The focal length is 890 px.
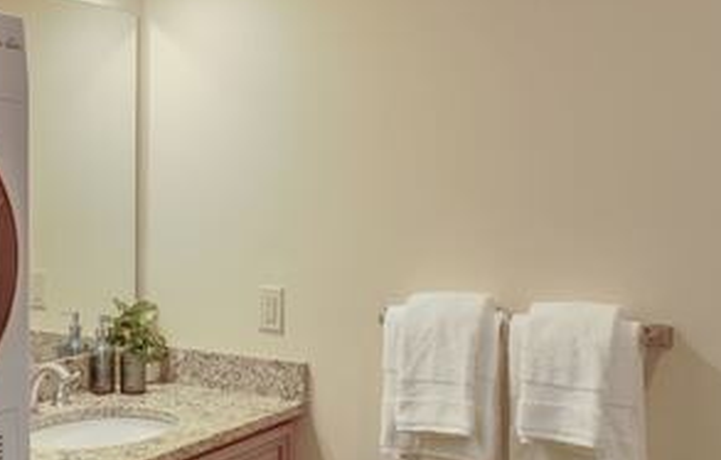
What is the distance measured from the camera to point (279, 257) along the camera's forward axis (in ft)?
8.19

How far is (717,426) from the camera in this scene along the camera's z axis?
2.01m

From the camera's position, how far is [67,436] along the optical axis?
7.41 feet

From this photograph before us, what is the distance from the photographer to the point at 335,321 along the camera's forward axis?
2.43 metres

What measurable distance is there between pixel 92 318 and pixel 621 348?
146 centimetres

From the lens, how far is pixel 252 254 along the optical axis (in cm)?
253

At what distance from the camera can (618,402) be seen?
1.98 metres

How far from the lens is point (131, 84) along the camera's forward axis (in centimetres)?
265

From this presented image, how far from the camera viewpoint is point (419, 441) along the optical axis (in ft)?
7.15

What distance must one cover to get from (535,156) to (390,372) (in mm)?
636

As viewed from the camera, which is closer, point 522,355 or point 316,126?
point 522,355

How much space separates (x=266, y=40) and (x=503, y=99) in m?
0.71

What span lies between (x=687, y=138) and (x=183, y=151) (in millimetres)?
1390

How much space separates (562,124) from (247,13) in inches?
37.8

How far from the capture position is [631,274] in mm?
2080

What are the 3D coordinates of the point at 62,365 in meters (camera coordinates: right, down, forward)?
(-0.82, 0.37, 2.39)

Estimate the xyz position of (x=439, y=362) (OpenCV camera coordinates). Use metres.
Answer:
(0.18, 0.32, 2.14)

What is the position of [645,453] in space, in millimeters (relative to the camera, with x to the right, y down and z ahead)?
(628, 496, 2038)

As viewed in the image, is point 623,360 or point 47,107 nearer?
point 623,360

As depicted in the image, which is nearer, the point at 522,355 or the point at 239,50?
the point at 522,355

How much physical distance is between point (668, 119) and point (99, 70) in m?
1.55
